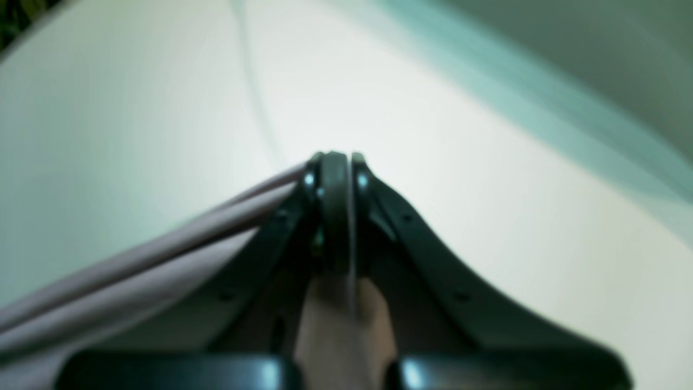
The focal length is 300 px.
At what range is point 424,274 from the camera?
0.209 ft

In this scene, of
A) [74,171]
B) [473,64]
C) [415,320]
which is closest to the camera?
[415,320]

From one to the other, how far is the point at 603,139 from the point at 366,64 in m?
0.285

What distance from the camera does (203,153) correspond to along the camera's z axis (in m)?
0.275

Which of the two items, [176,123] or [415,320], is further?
[176,123]

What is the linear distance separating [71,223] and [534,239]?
402 millimetres

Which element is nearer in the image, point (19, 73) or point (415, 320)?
point (415, 320)

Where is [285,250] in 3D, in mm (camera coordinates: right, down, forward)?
(-16, 14, 75)

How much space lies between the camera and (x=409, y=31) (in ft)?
1.214

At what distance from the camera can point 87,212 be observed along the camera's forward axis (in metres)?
0.242

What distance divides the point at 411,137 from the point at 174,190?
0.230 metres

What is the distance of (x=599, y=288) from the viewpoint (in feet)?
0.875

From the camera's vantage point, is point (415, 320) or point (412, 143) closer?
point (415, 320)

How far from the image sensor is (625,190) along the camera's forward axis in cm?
31.2

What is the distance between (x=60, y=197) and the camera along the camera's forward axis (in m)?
0.244

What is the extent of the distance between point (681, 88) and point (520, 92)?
0.158 meters

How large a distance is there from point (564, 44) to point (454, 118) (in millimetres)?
181

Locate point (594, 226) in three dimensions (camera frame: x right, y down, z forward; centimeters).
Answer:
(24.5, 3.0, 29.2)

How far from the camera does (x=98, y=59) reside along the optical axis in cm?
30.3

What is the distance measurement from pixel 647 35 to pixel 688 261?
0.769ft

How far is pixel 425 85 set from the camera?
0.338 metres

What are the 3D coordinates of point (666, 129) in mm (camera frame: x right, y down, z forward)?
(369, -77, 336)

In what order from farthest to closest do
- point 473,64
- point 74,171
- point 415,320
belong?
point 473,64, point 74,171, point 415,320
